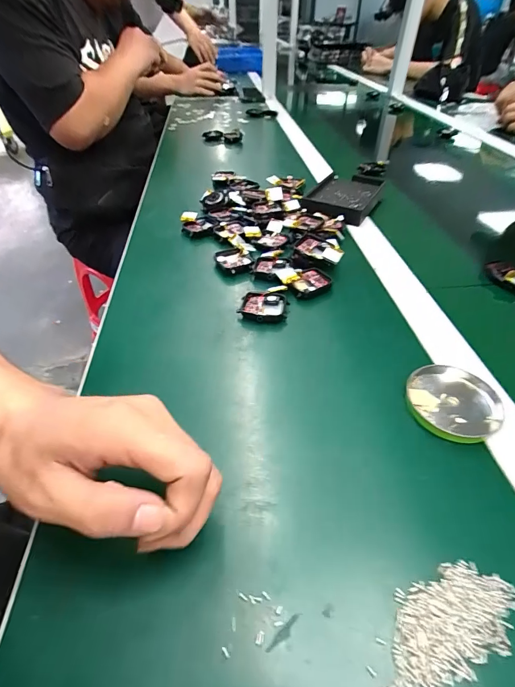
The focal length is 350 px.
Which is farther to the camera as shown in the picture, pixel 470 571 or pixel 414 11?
pixel 414 11

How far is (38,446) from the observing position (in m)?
0.158

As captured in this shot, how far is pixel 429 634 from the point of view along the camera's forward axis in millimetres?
173

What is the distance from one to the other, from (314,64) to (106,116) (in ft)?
5.407

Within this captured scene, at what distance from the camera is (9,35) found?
610 mm

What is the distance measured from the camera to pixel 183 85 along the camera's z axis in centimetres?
125.2

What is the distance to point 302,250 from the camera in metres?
0.410

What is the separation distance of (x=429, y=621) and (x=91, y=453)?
0.183 meters

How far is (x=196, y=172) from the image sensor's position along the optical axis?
814 millimetres

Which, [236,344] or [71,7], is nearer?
[236,344]

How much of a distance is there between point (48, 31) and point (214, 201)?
451mm

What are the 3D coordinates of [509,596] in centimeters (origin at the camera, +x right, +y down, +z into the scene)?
(13.1, 13.1, 18.4)

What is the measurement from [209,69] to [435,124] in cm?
73.6

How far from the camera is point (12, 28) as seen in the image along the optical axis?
0.608 m

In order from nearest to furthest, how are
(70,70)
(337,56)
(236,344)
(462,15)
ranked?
(236,344), (70,70), (462,15), (337,56)

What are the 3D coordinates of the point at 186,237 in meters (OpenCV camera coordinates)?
(-0.095, -0.144, 0.475)

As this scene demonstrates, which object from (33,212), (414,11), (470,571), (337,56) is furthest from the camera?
(33,212)

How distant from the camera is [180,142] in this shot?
88.7 centimetres

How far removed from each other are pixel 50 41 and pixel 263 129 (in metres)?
0.487

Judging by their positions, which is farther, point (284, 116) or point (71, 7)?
point (284, 116)

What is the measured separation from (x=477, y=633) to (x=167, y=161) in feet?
3.239

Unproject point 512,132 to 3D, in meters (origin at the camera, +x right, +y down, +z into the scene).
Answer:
(0.642, -0.531, 0.889)

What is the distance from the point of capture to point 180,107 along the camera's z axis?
1.084 meters
